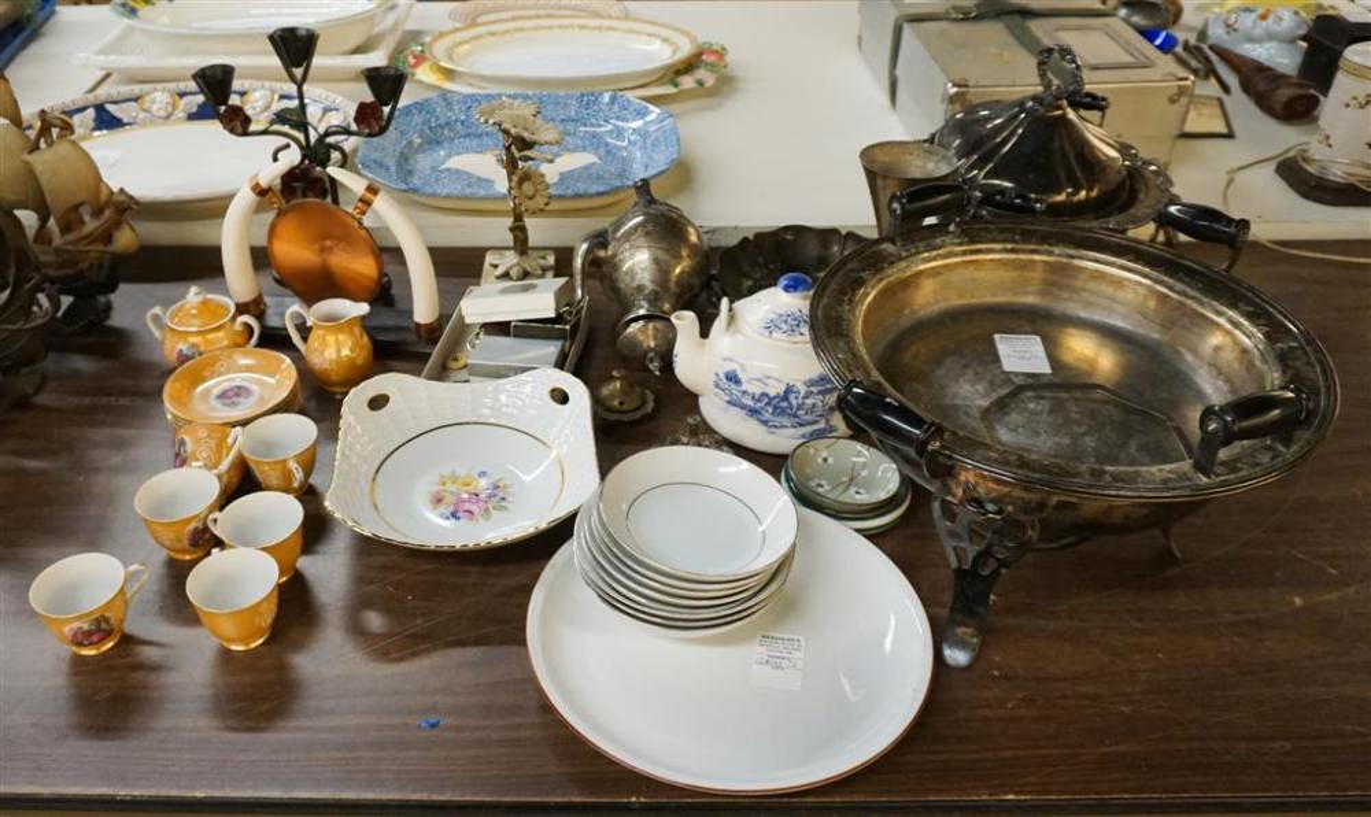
Does the blue spatter platter at (470, 147) or the basketweave porcelain bowl at (462, 459) sit farther from the camera?
The blue spatter platter
Not the pixel distance, the real one: how far is the silver chafing dish at (1061, 380) from the blue spatter platter at (470, 147)?
0.82 m
What's the front-to-back distance from the large white plate at (727, 683) to the black candle holder at (298, 117), relative to the camera?
0.24 m
Find the distance between the silver chafing dish at (1061, 380) and the camera.
1.22 m
When you look at this picture and think about how far things are from the camera, which would you say is nearer, point (1363, 81) or point (1022, 646)?
Point (1022, 646)
